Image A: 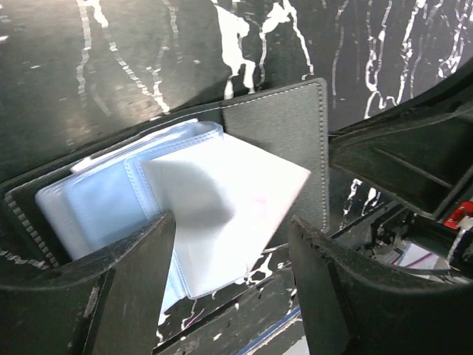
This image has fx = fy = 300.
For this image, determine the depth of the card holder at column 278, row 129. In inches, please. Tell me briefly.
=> Roughly 6.4 inches from the viewpoint.
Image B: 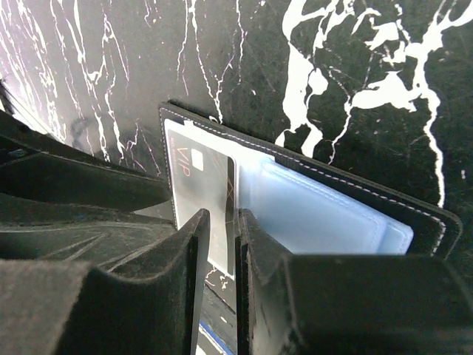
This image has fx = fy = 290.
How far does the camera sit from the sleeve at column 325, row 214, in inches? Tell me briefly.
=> The sleeve at column 325, row 214 sits about 4.6 inches away.
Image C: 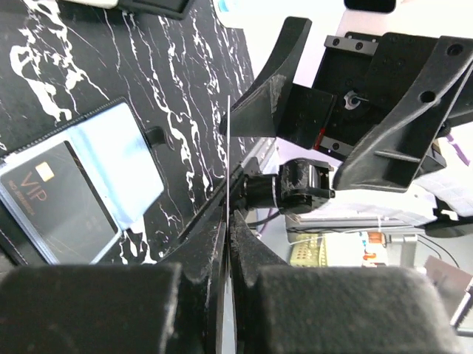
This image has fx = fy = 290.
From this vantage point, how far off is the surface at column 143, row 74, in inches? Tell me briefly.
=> It's 12.0 inches away.
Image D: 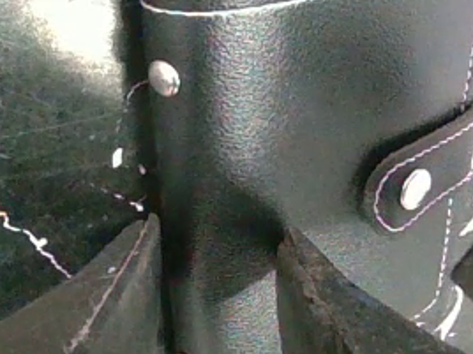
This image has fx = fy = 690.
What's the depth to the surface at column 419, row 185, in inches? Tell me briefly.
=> Roughly 6.1 inches from the viewpoint.
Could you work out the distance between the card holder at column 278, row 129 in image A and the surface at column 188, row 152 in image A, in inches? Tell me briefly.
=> My estimate is 2.1 inches.
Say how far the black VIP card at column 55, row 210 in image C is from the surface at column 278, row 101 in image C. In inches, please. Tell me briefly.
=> Around 7.3 inches, point to point.
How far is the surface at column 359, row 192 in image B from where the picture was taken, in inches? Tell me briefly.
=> I'd say 4.2 inches.
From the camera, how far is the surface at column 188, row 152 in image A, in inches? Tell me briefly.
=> About 5.3 inches from the camera.
